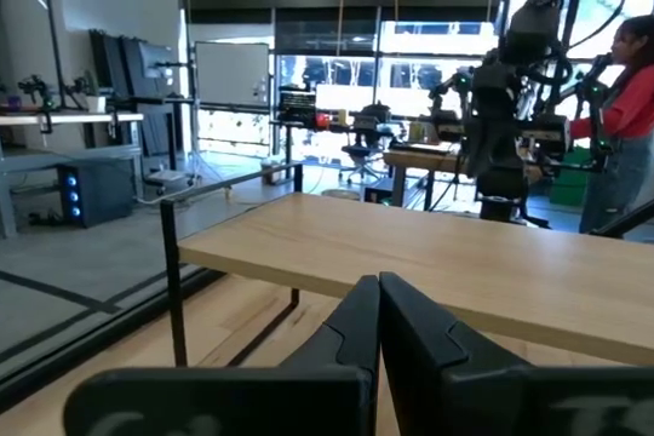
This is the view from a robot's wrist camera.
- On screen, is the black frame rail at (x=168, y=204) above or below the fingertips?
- In the 2D image, the black frame rail at (x=168, y=204) is above the fingertips.
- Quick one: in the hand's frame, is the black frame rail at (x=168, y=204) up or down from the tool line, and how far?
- The up/down offset of the black frame rail at (x=168, y=204) from the tool axis, in the tool frame, is 0.026m down.
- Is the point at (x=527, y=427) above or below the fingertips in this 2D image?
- The point at (x=527, y=427) appears below the fingertips in the 2D image.
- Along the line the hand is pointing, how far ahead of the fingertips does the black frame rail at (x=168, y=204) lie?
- For the fingertips to be even with the black frame rail at (x=168, y=204), the arm must advance 0.163m.
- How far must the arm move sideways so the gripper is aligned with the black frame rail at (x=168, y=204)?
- The arm's lateral step to align the jaws with the black frame rail at (x=168, y=204) is 0.131m left.
